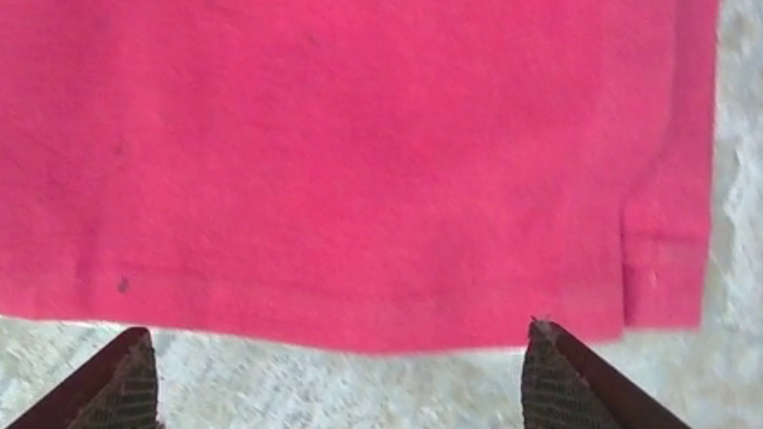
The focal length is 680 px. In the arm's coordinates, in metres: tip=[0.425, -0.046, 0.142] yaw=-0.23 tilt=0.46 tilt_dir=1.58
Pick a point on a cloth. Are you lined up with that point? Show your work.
Cloth: at (282, 18)
Going straight down, the gripper lands at: (381, 217)
Error right in the image ≈ -0.033 m
Error up in the image ≈ 0.066 m
Image right, in the arm's axes = (cos(yaw), sin(yaw)) = (cos(-0.23), sin(-0.23)) = (0.974, -0.228)
Image up, in the arm's axes = (-sin(yaw), cos(yaw)) = (0.228, 0.974)
Move = error right * image right + error up * image up = -0.033 * (0.974, -0.228) + 0.066 * (0.228, 0.974) = (-0.017, 0.072) m
Target = tip + move = (0.425, -0.046) + (-0.017, 0.072) = (0.408, 0.026) m
Length of the move = sqrt((-0.017)^2 + 0.072^2) = 0.074 m
Lined up (within 0.02 m)? 0.074 >= 0.02, so no
